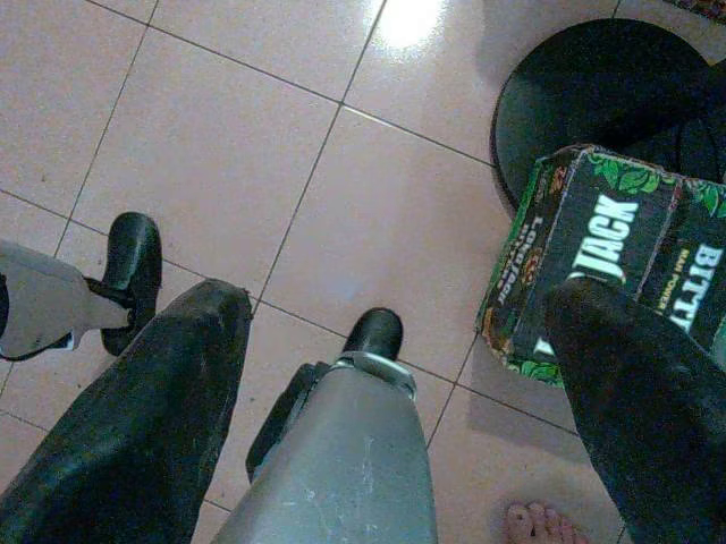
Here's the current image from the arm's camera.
Input: Which of pixel [208, 421] and pixel [87, 119] is at the greater distance from the camera?
Output: Pixel [87, 119].
Input: Which of pixel [610, 355] and pixel [474, 290] is at the greater distance from the camera?
Output: Pixel [474, 290].
Input: Which of pixel [263, 184] and pixel [160, 383] is at the greater distance from the camera?
Output: Pixel [263, 184].
Input: Estimate the distance that separates pixel [208, 421] and pixel [474, 290]. Use centimeters. No need to be exact.
Output: 59 cm.
Input: Roughly how far is pixel [87, 119] from pixel [610, 355] in the actual scene? Use centimeters. No need to be exact.
Output: 73 cm.
Input: the depth at pixel [211, 456]? Use centimeters. No need to be exact.
Output: 8 cm.
Input: How far apart, point to point, are pixel [211, 456] and pixel [263, 184]? Use centimeters. No need to be exact.
Output: 58 cm.
